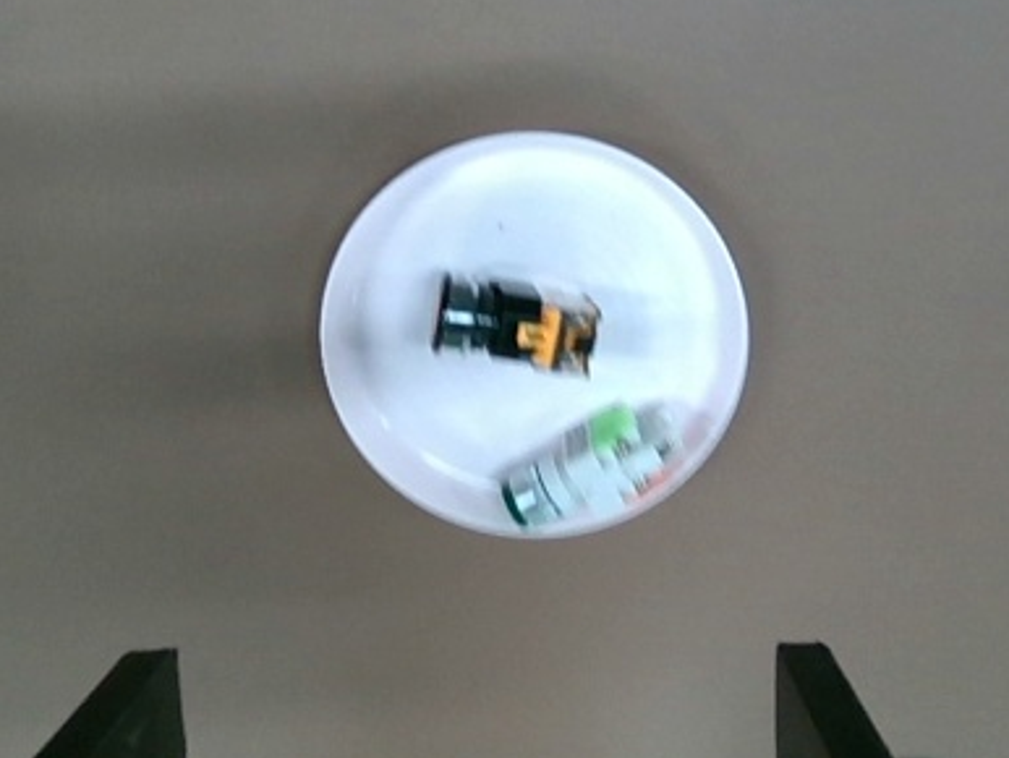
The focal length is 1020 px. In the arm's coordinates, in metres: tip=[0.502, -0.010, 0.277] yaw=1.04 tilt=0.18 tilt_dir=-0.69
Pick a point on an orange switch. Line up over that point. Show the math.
Orange switch: at (511, 325)
Where the gripper would land: (530, 241)
Gap right in the image ≈ -0.006 m
Gap up in the image ≈ -0.027 m
Image right, in the arm's axes = (cos(yaw), sin(yaw)) = (cos(1.04), sin(1.04)) = (0.506, 0.862)
Image up, in the arm's axes = (-sin(yaw), cos(yaw)) = (-0.862, 0.506)
Move = gap right × image right + gap up × image up = -0.006 × (0.506, 0.862) + (-0.027) × (-0.862, 0.506) = (0.020, -0.019) m
Target = tip + move = (0.502, -0.010) + (0.020, -0.019) = (0.522, -0.029) m
Distance to move = √(0.020² + (-0.019)²) = 0.028 m
Lined up before the move (within 0.02 m)? 0.028 ≥ 0.02, so no
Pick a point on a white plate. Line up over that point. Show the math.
White plate: at (396, 382)
Where the gripper would land: (530, 241)
Gap right in the image ≈ -0.062 m
Gap up in the image ≈ -0.065 m
Image right, in the arm's axes = (cos(yaw), sin(yaw)) = (cos(1.04), sin(1.04)) = (0.506, 0.862)
Image up, in the arm's axes = (-sin(yaw), cos(yaw)) = (-0.862, 0.506)
Move = gap right × image right + gap up × image up = -0.062 × (0.506, 0.862) + (-0.065) × (-0.862, 0.506) = (0.025, -0.086) m
Target = tip + move = (0.502, -0.010) + (0.025, -0.086) = (0.527, -0.096) m
Distance to move = √(0.025² + (-0.086)²) = 0.090 m
Lined up before the move (within 0.02 m)? 0.090 ≥ 0.02, so no
